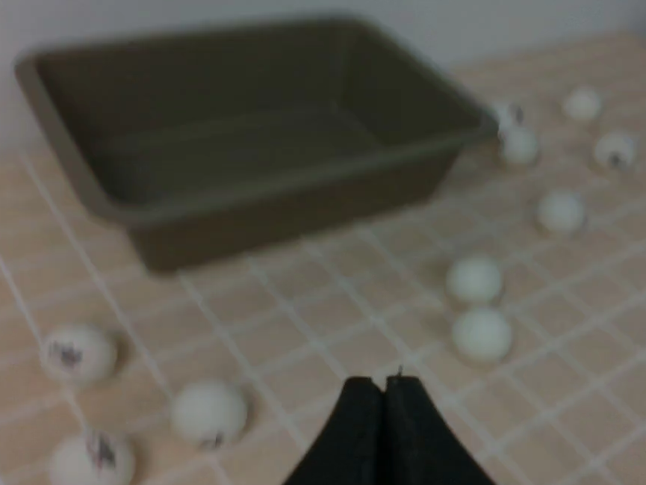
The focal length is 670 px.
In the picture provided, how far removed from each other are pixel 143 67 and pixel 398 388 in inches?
18.90

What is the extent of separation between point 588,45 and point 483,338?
501mm

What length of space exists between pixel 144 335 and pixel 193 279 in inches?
2.12

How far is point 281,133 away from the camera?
581 millimetres

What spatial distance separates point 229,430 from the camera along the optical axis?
1.176 ft

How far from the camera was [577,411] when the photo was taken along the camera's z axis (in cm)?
40.6

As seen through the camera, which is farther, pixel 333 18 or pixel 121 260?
pixel 333 18

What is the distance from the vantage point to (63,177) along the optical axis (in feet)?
1.685

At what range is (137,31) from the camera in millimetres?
548

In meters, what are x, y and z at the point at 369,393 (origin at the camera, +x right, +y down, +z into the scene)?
(0.007, 0.024, 0.105)

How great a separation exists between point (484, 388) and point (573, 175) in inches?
10.14

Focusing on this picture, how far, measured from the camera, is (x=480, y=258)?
1.534 feet

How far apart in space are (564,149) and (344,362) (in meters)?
0.328

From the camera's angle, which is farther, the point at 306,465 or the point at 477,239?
the point at 477,239

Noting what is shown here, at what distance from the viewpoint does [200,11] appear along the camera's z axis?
56.5cm

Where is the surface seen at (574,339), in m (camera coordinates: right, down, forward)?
(0.170, 0.066, 0.446)

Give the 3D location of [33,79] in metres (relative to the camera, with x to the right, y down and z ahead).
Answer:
(-0.189, -0.107, 0.461)

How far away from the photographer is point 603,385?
422 mm

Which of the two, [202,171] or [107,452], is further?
[202,171]

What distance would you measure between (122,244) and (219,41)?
0.190 meters

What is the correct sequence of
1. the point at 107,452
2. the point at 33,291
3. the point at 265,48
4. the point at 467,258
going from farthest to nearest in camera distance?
1. the point at 265,48
2. the point at 467,258
3. the point at 33,291
4. the point at 107,452

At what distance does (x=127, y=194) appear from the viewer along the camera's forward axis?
0.505m

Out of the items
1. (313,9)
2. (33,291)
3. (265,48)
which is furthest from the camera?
(313,9)
